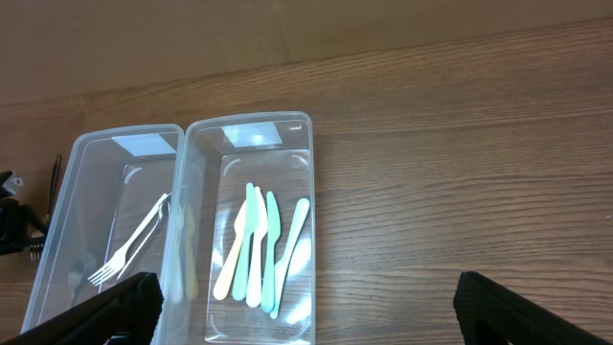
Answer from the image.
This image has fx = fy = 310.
the pale green plastic knife near column 241, row 274 depth along approach from the fingertips ... 278mm
range to the light blue utensil near column 303, row 205 from gripper tips ... 381mm
the pale green plastic knife near column 241, row 274 horizontal offset from tool tip ... 93mm left
